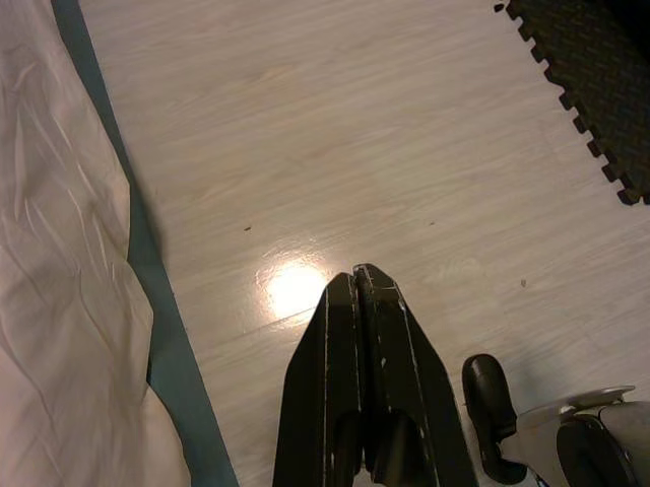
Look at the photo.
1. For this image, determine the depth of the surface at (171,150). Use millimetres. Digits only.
765
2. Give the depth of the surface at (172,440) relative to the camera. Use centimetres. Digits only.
41.5
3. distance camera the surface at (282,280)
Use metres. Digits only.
0.702
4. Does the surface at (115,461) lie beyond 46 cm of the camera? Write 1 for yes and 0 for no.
0
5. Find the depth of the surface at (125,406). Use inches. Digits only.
14.7
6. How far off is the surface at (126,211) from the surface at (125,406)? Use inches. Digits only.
8.9
